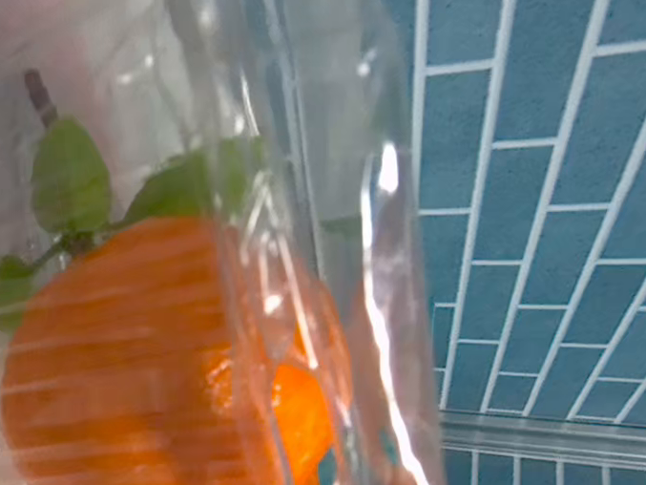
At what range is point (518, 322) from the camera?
671 mm

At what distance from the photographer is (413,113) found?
47.8 cm

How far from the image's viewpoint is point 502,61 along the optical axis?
0.447m

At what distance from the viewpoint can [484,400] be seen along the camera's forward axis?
2.654ft

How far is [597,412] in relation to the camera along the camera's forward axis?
80.4 centimetres

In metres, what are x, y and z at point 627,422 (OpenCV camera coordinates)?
(0.306, 0.189, 0.813)

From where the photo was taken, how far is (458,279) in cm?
62.2

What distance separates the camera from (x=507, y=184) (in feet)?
1.727

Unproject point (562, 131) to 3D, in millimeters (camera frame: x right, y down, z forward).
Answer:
(134, -57, 488)

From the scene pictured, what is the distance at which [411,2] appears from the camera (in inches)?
16.40

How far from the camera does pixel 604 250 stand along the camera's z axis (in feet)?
1.900
